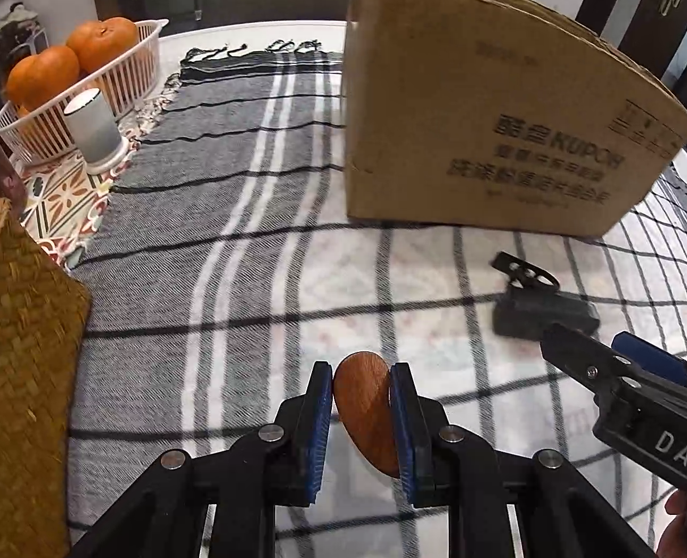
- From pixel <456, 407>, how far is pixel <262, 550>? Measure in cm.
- ~13.7 cm.
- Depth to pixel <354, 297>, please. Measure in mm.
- ~184 mm.
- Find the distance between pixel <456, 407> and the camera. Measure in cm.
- ~15.6 cm.
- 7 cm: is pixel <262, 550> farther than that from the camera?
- No.
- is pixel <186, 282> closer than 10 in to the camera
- Yes.
